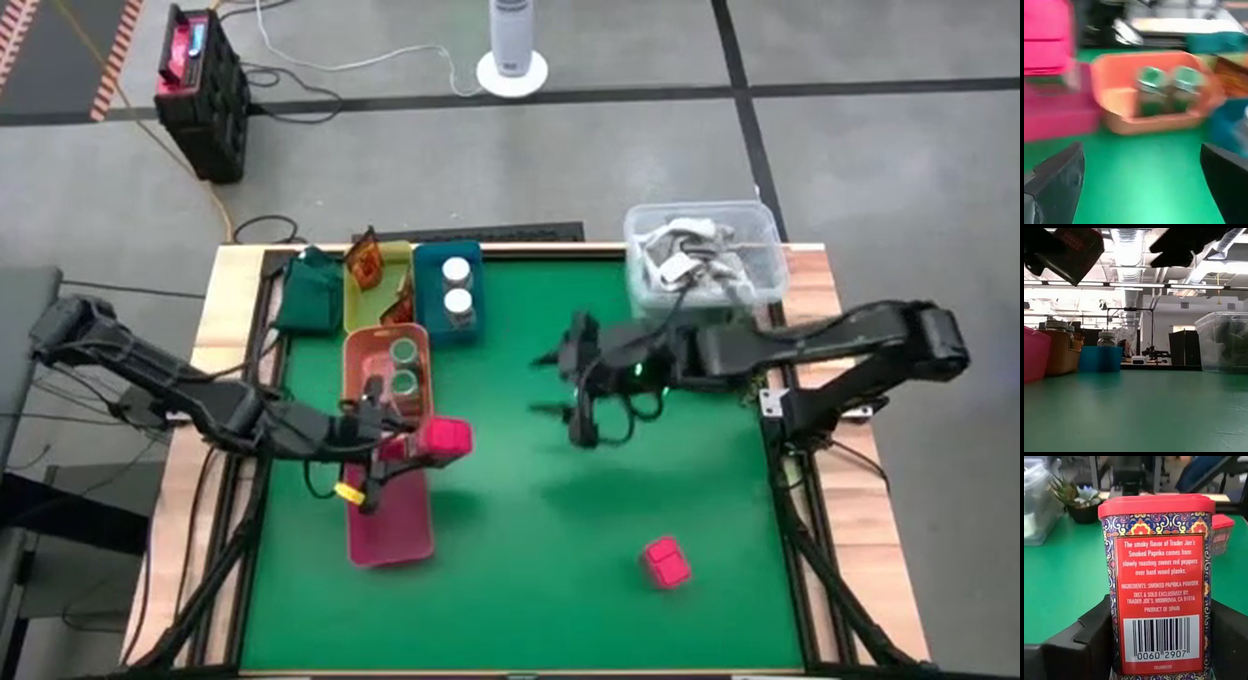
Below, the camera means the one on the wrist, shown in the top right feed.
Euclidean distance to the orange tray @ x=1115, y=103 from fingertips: 331 millimeters
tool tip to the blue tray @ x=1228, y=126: 271 millimeters
